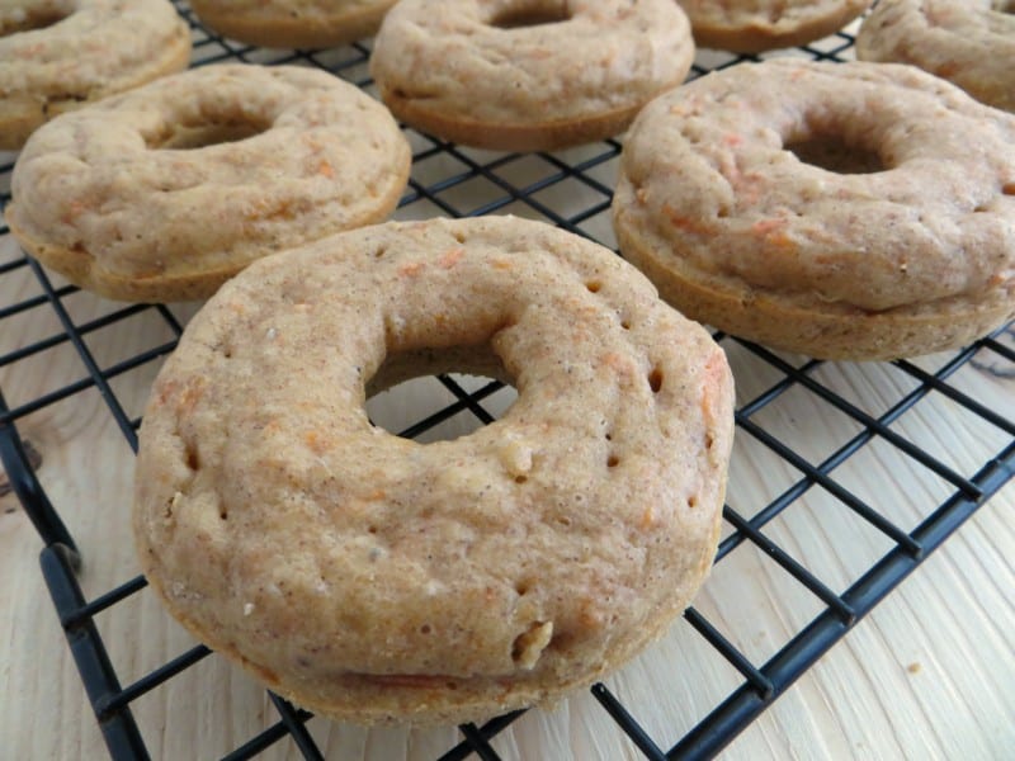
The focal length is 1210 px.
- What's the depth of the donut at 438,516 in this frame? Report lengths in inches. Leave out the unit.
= 6.0
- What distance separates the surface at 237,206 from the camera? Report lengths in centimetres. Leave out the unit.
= 20.6
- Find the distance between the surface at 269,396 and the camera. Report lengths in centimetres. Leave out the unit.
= 16.6
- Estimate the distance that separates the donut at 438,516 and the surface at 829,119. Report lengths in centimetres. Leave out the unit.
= 11.2
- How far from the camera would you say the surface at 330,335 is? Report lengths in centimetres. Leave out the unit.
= 17.5
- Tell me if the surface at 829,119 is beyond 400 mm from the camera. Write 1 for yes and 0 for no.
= 0
